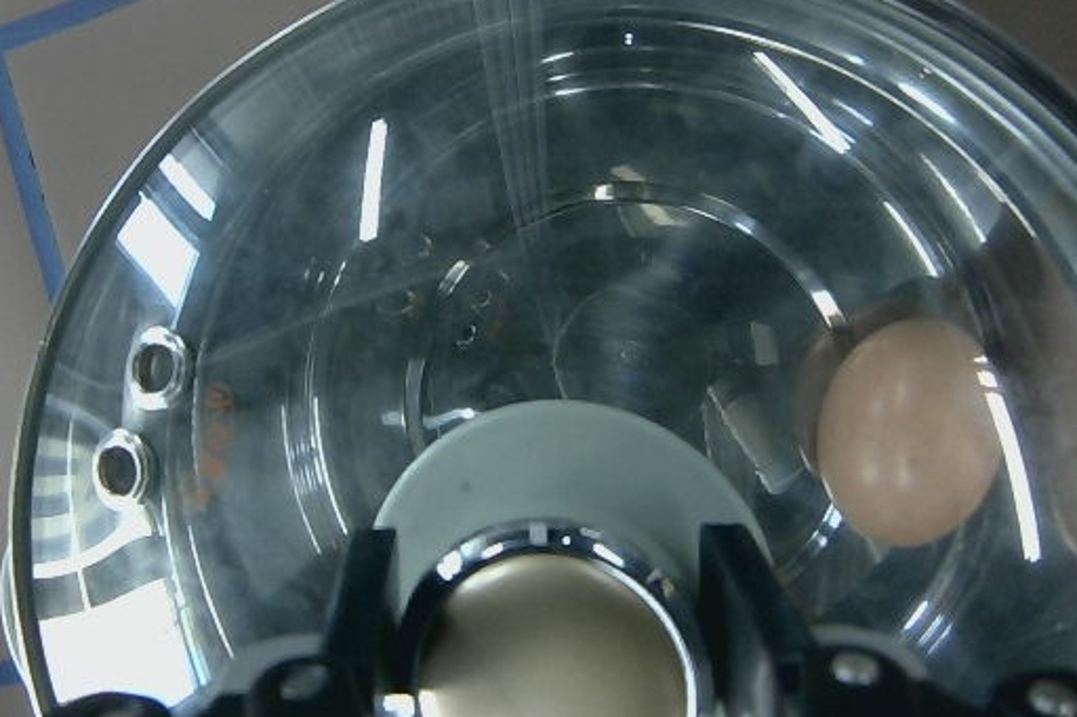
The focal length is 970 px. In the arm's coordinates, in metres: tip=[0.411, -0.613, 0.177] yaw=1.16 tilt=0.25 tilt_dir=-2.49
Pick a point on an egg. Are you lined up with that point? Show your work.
Egg: at (905, 434)
Spot straight below the gripper: (547, 581)
Offset right in the image ~ 0.073 m
Offset up in the image ~ 0.009 m
Image right, in the arm's axes = (cos(yaw), sin(yaw)) = (cos(1.16), sin(1.16)) = (0.399, 0.917)
Image up, in the arm's axes = (-sin(yaw), cos(yaw)) = (-0.917, 0.399)
Move = offset right * image right + offset up * image up = 0.073 * (0.399, 0.917) + 0.009 * (-0.917, 0.399) = (0.021, 0.071) m
Target = tip + move = (0.411, -0.613) + (0.021, 0.071) = (0.432, -0.542) m
Length of the move = sqrt(0.021**2 + 0.071**2) = 0.074 m
Lined up (within 0.02 m)? 0.074 >= 0.02, so no
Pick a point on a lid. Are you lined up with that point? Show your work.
Lid: at (644, 196)
Spot straight below the gripper: (547, 581)
Offset right in the image ~ 0.011 m
Offset up in the image ~ 0.069 m
Image right, in the arm's axes = (cos(yaw), sin(yaw)) = (cos(1.16), sin(1.16)) = (0.399, 0.917)
Image up, in the arm's axes = (-sin(yaw), cos(yaw)) = (-0.917, 0.399)
Move = offset right * image right + offset up * image up = 0.011 * (0.399, 0.917) + 0.069 * (-0.917, 0.399) = (-0.059, 0.038) m
Target = tip + move = (0.411, -0.613) + (-0.059, 0.038) = (0.352, -0.575) m
Length of the move = sqrt((-0.059)**2 + 0.038**2) = 0.070 m
Lined up (within 0.02 m)? 0.070 >= 0.02, so no
